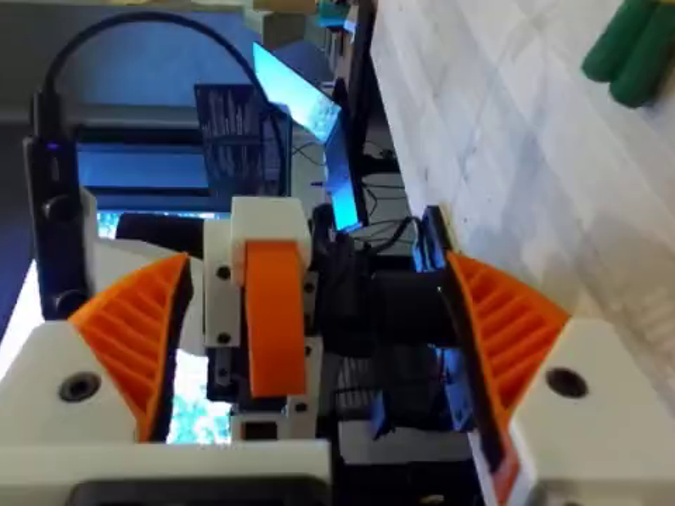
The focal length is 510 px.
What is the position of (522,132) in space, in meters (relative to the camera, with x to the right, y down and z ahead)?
(0.122, -0.080, 0.346)

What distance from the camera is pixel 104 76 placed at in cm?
460.8

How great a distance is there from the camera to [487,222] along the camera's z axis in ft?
1.317

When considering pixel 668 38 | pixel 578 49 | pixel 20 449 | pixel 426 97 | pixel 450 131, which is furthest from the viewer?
pixel 426 97

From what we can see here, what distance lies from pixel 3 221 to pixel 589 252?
4.246 metres

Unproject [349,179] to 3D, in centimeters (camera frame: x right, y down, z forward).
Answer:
(2.6, -17.1, 119.1)

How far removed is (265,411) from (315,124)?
3.848 ft

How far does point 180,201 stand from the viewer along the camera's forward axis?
446.9cm

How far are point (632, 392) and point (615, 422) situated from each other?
0.011 meters

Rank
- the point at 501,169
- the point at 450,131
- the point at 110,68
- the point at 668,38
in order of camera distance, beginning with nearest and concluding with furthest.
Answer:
1. the point at 668,38
2. the point at 501,169
3. the point at 450,131
4. the point at 110,68

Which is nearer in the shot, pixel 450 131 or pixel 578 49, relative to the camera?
pixel 578 49

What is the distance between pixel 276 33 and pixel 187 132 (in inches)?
84.71

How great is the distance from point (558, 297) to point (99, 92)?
5225 millimetres

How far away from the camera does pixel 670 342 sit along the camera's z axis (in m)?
0.217

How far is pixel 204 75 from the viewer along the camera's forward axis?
472.7cm

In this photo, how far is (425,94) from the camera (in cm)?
57.5

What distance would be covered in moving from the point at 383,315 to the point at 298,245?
0.675 feet

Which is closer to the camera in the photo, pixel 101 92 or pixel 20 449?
pixel 20 449

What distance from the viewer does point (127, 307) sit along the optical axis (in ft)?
0.462

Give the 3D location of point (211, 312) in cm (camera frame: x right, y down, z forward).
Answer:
(-6.8, 3.2, 27.6)

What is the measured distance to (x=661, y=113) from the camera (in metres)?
0.223

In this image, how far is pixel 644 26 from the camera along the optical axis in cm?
21.1

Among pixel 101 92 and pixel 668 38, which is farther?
pixel 101 92
